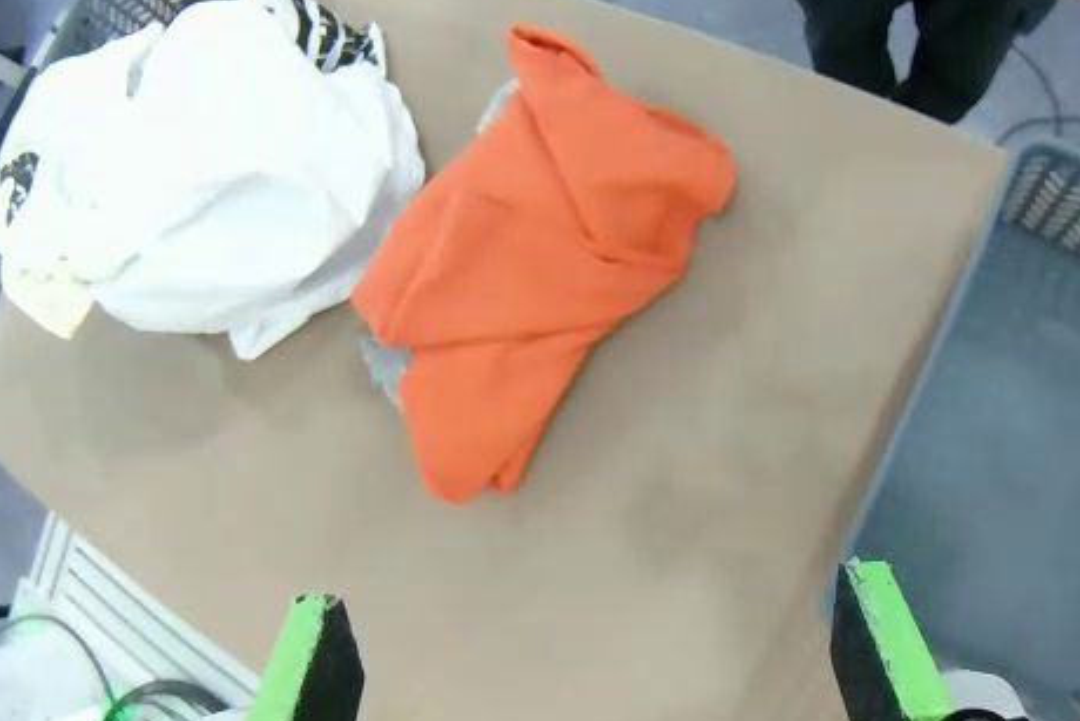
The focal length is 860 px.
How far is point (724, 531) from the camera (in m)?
0.561
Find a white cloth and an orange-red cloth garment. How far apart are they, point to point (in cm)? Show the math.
White cloth: at (196, 182), depth ~ 50.2 cm
Orange-red cloth garment: at (562, 219), depth ~ 53.2 cm
Gap across the image ~ 24.4 cm
Depth gap = 53.2 - 50.2 = 3.0 cm
Total distance = sqrt(gap across the image**2 + depth gap**2) = sqrt(24.4**2 + 3.0**2) = 24.6 cm
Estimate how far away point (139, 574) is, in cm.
63.7
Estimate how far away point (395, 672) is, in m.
0.588
